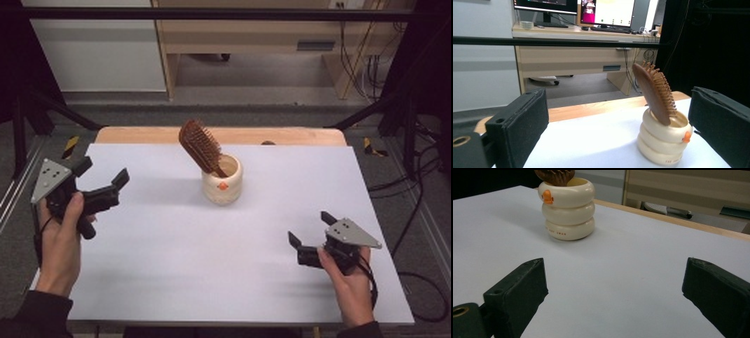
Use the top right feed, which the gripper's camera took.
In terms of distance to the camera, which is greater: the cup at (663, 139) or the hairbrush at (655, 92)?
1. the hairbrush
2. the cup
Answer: 2. the cup
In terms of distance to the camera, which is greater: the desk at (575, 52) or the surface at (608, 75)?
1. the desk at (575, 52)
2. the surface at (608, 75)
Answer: 2. the surface at (608, 75)
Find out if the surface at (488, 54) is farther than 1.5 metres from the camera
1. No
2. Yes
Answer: 1. No
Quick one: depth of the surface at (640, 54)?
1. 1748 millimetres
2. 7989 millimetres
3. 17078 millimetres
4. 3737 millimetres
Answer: 1. 1748 millimetres
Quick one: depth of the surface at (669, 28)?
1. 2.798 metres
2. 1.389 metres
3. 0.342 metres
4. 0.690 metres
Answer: 2. 1.389 metres
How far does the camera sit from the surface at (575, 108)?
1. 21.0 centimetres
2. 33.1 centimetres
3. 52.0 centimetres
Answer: 3. 52.0 centimetres
